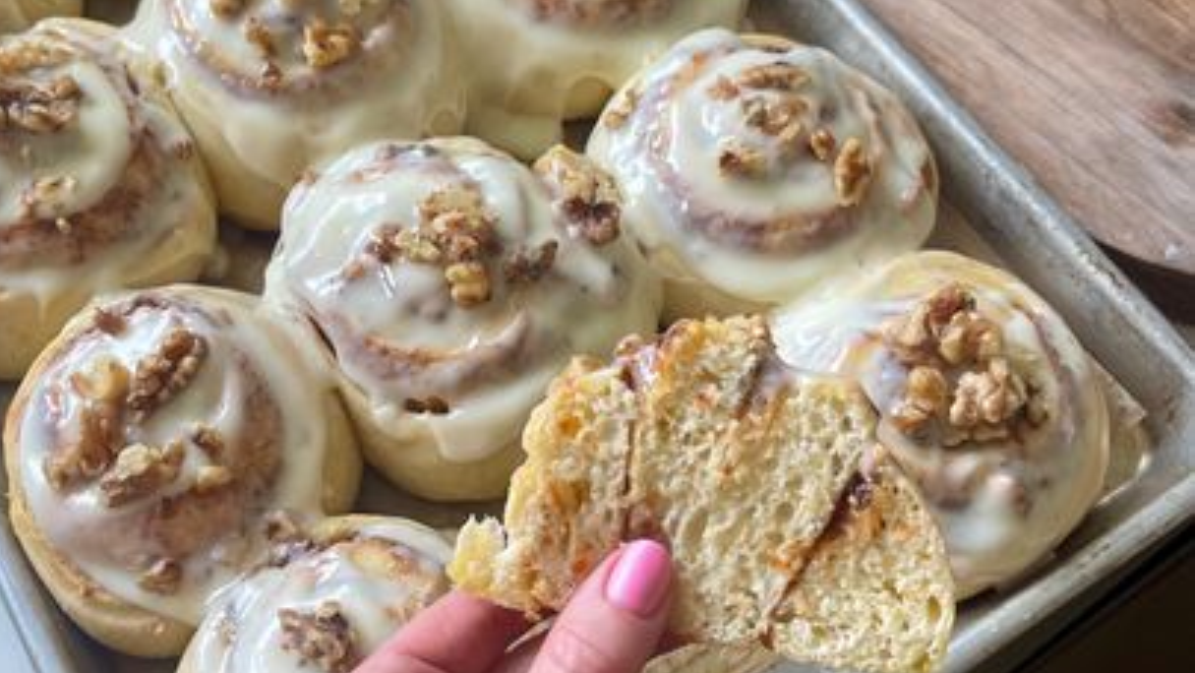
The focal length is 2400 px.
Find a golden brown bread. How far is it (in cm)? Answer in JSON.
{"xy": [724, 503], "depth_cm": 51.1}
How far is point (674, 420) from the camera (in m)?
0.511
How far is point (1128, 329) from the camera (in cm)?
63.0
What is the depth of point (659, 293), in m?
0.641
